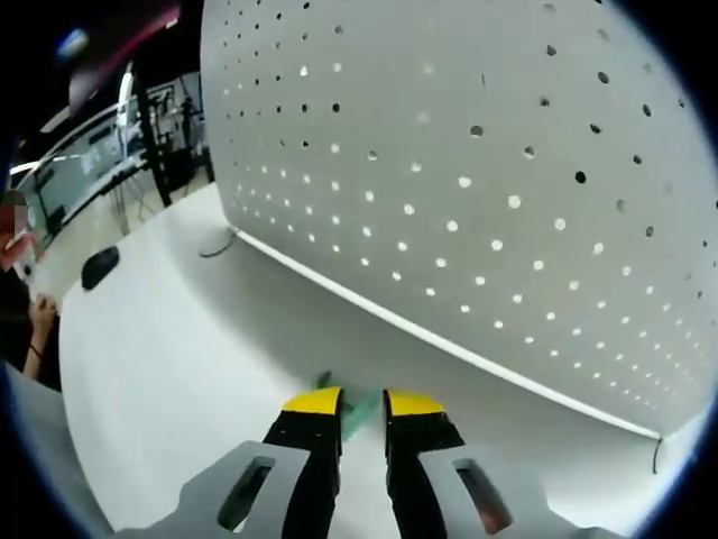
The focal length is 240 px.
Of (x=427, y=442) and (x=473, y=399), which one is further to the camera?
(x=473, y=399)

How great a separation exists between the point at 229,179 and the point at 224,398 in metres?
0.215

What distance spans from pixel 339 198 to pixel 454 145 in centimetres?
8.2

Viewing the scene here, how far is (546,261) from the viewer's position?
0.094 metres

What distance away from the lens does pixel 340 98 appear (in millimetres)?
103

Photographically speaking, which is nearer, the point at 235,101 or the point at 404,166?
the point at 404,166

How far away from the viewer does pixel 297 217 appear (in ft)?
0.607

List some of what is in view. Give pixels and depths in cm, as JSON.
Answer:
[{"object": "plate", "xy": [482, 180], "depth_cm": 9.3}, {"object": "green hook assembly", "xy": [355, 413], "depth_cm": 13.1}, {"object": "white table", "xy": [169, 370], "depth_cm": 14.2}]

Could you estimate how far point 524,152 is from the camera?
0.241ft

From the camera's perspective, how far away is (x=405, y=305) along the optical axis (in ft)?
0.578

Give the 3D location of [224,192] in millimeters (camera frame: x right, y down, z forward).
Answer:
(-164, -102, 235)

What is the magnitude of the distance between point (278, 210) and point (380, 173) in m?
0.111

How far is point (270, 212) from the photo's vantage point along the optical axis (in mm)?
203

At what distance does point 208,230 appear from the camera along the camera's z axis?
285 millimetres

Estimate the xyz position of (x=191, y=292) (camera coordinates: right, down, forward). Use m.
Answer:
(-0.182, 0.015, 0.204)

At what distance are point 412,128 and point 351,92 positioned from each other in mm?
40

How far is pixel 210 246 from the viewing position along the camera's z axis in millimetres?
258

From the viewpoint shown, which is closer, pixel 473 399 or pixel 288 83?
pixel 288 83
